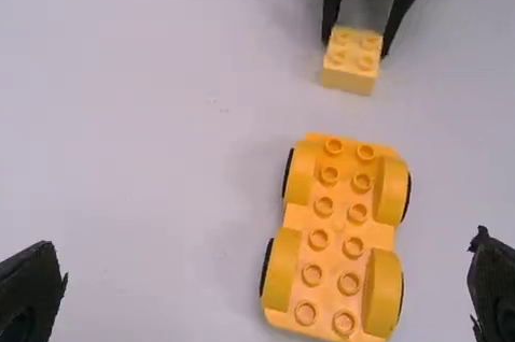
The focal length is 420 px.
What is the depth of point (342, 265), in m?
0.186
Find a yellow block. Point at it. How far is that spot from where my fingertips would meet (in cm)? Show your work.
Where the fingertips would meet: pixel (265, 262), depth ≈ 9.5 cm
Yellow block: pixel (353, 52), depth ≈ 25.6 cm
Ahead = object depth − fingertip depth = 25.6 − 9.5 = 16.1 cm
Right of the fingertips ≈ 5.4 cm
Down from the fingertips ≈ -7.0 cm
Total distance = √(ahead² + right² + down²) = √(16.1² + 5.4² + (-7.0)²) = 18.4 cm
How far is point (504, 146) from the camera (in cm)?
24.1
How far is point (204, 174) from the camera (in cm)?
23.2
